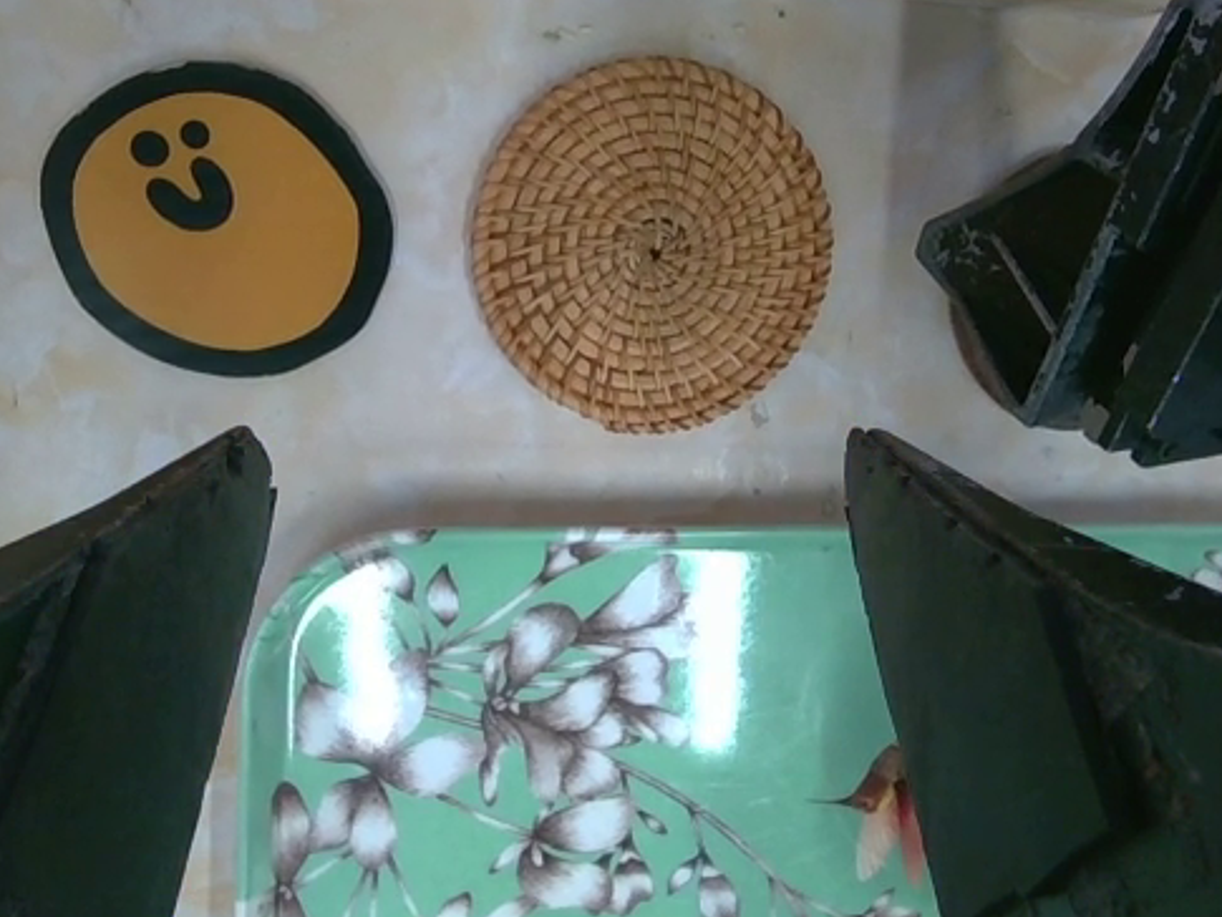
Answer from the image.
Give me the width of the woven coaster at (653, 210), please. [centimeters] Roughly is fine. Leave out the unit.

11

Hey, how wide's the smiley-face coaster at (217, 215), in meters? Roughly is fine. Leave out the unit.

0.08

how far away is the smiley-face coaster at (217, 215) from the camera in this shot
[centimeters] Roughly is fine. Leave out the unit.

26

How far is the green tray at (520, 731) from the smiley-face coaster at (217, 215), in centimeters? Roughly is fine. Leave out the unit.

17

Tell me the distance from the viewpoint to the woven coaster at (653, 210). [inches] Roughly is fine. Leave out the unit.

11

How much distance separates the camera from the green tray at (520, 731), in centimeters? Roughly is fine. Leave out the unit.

30

